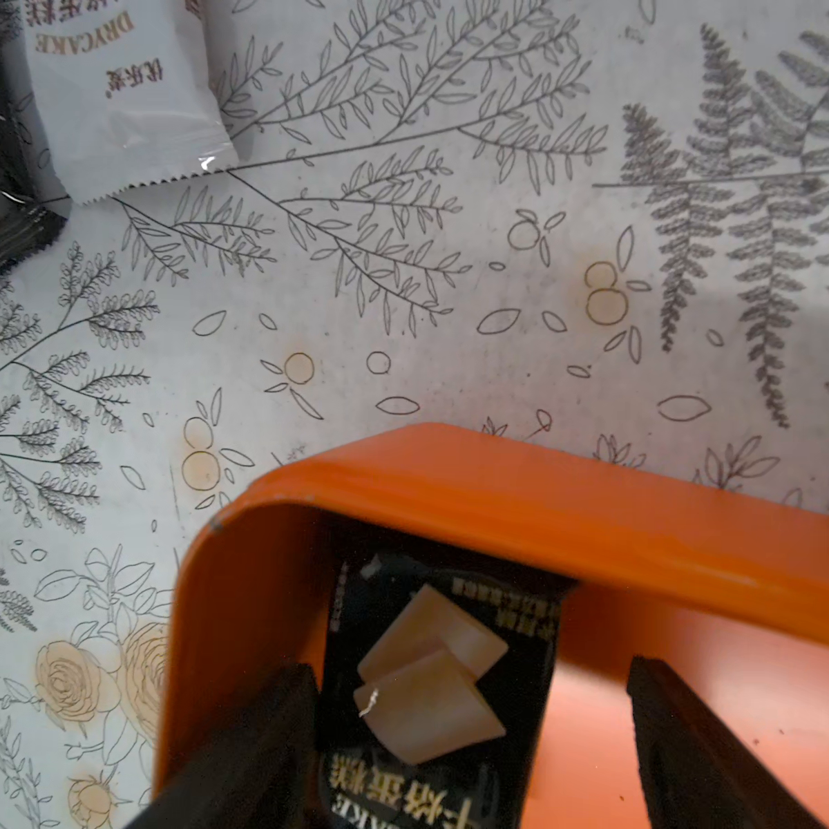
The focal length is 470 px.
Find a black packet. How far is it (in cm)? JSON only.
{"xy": [463, 789], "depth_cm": 8.7}
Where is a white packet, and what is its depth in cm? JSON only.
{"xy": [117, 56], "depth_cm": 11.1}
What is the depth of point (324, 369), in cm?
12.2
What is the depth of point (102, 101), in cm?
11.5
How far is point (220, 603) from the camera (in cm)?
6.9
